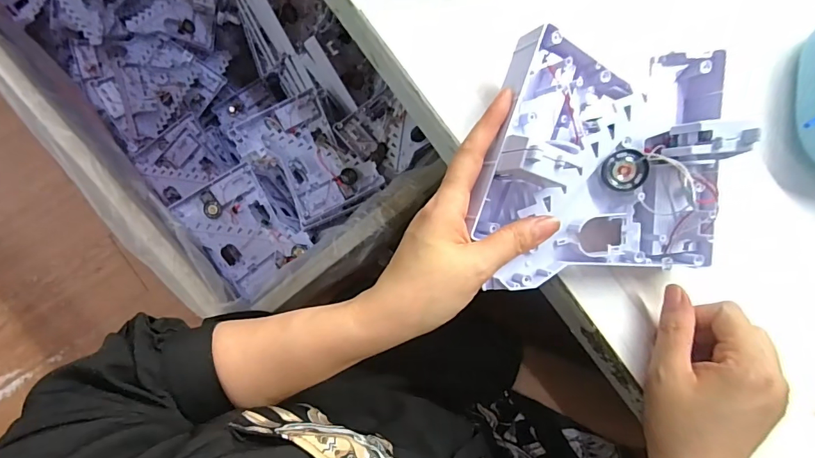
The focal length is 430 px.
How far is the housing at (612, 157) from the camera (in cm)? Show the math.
Endpoints: (488, 151), (752, 149)
Physical size: about 16.5 cm
Size in pixels = sqrt((752 - 488)^2 + (151 - 149)^2) = 264 px
Distance = focal length * physical size / size in pixels = 430 * 16.5 / 264 = 26.9 cm
